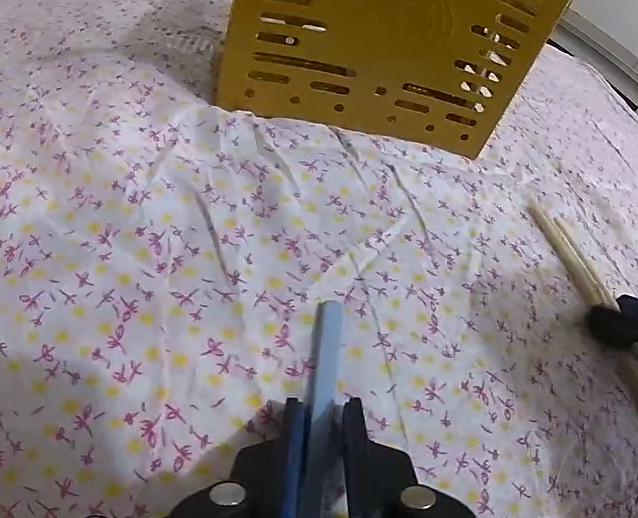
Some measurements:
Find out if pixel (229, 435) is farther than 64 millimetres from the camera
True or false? true
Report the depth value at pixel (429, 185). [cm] 20
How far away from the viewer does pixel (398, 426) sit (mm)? 125
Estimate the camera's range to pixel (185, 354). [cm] 12
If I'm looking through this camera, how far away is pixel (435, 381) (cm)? 14
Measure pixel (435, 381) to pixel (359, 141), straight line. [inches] 5
